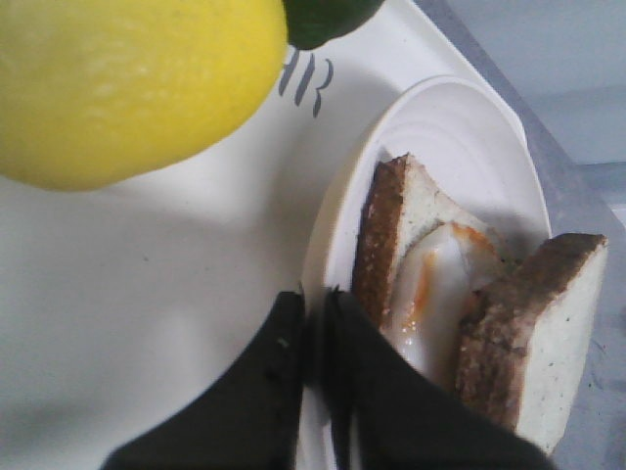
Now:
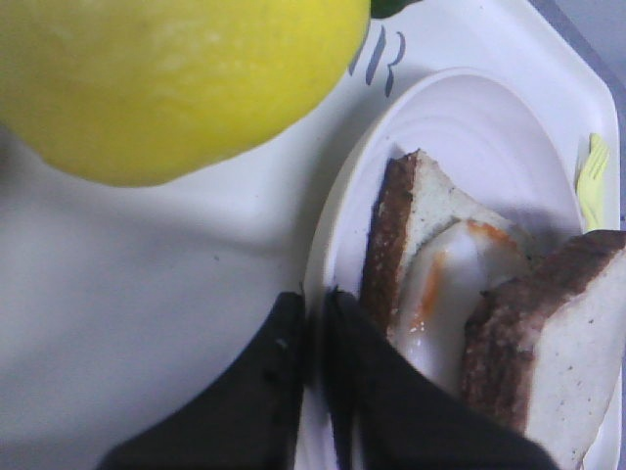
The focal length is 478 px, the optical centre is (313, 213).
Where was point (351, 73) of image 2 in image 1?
[281, 95]
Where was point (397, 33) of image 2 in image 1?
[326, 60]
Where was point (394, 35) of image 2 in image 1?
[323, 62]
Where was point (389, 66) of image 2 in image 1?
[318, 89]
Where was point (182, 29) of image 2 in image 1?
[114, 63]
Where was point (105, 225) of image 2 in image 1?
[38, 226]
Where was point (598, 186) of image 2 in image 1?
hidden
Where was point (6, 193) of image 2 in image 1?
out of view
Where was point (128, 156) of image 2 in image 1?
[62, 165]
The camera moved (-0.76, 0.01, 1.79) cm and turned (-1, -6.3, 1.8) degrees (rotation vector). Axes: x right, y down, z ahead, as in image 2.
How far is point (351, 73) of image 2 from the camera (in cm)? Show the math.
Match in image 1: (281, 95)
Lens distortion: small
Corrected for the turn = (281, 95) rotated by (1, 6.3, -1.8) degrees = (330, 87)
Parallax in x = 330 - 351 = -21 px
Pixels from centre = 330 - 313 = 17 px
Depth = (focal length * move right - pixels from centre * move ahead) / parallax = (478 * (-0.76) - 17 * 1.79) / (-21) = (-363.28 - 30.43) / (-21) = -393.71 / (-21) = 18.7 cm
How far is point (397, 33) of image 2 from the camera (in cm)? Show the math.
Match in image 1: (326, 60)
Lens distortion: small
Corrected for the turn = (326, 60) rotated by (1, 6.3, -1.8) degrees = (374, 48)
Parallax in x = 374 - 397 = -23 px
Pixels from centre = 374 - 313 = 61 px
Depth = (focal length * move right - pixels from centre * move ahead) / parallax = (478 * (-0.76) - 61 * 1.79) / (-23) = (-363.28 - 109.19) / (-23) = -472.47 / (-23) = 20.5 cm
